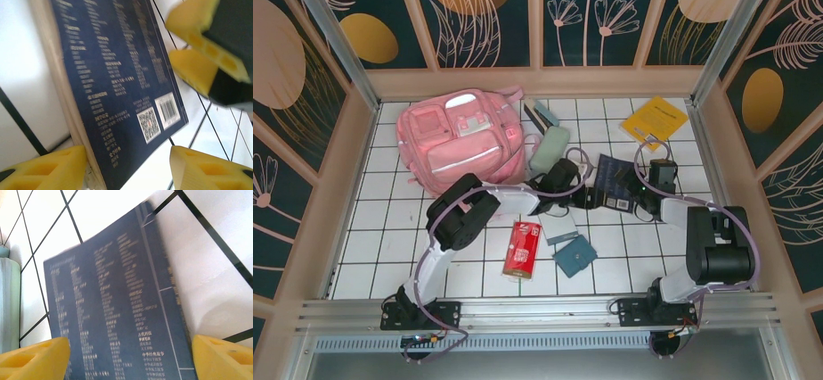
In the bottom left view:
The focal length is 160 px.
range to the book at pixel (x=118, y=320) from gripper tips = 33 mm
